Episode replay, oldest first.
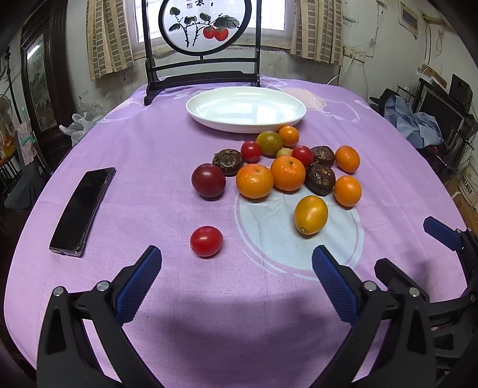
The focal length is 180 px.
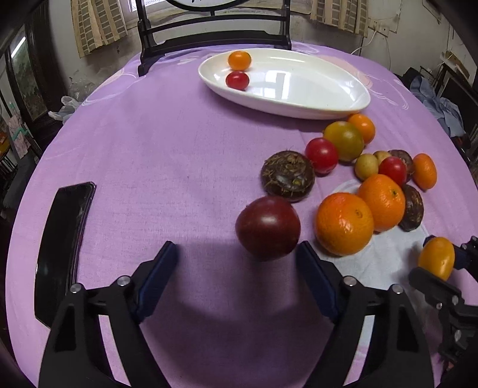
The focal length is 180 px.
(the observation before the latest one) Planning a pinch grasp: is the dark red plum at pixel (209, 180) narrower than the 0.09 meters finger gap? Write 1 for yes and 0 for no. 1
